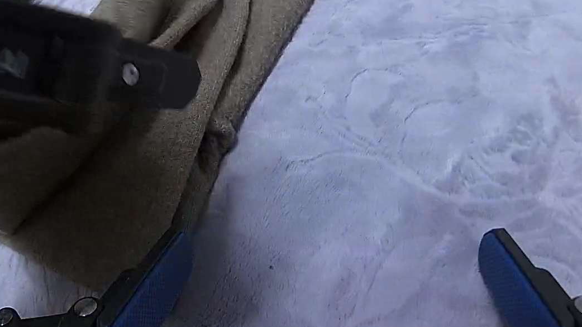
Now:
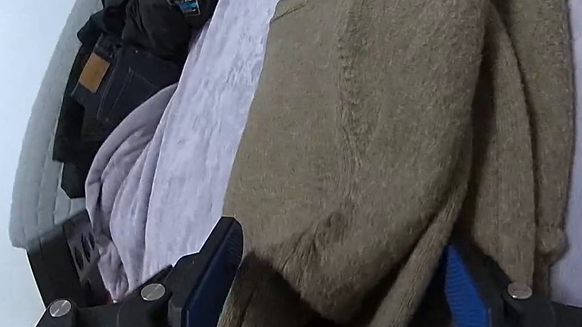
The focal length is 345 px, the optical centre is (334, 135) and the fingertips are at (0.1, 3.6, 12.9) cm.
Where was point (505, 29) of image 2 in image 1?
[247, 18]
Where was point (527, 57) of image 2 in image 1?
[253, 38]
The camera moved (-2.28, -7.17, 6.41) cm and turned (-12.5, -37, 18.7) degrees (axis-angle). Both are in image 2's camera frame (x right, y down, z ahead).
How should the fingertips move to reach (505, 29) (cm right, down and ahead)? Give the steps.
Match in image 1: (247, 18)
Lens distortion: too large to triangulate
Depth by eye ≈ 12.1 cm
Right of the camera ≈ 6.9 cm
Down from the camera ≈ -4.3 cm
Offset = (right, down, depth) − fingertips = (6.9, -4.3, 12.1) − (0.1, 3.6, 12.9) = (6.8, -7.9, -0.8) cm
Between the fingers? no
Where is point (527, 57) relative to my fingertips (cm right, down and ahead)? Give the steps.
Match in image 1: (253, 38)
Lens distortion: large, but it has little effect on this depth
Without the rotation = (253, 38) rotated by (12.5, 37, -18.7) degrees = (439, -59)
Shift in y = -59 − 57 = -116 px
Pixels from centre = -59 − 135 = -194 px
Depth = (focal length × move down − pixels from centre × move ahead) / shift = (345 × (-7.17) − (-194) × 6.41) / (-116) = (-2473.65 − (-1243.54)) / (-116) = -1230.11 / (-116) = 10.6 cm
Right of the camera ≈ 6.8 cm
Down from the camera ≈ -2.8 cm
Offset = (right, down, depth) − fingertips = (6.8, -2.8, 10.6) − (0.1, 3.6, 12.9) = (6.7, -6.4, -2.3) cm
Between the fingers? no
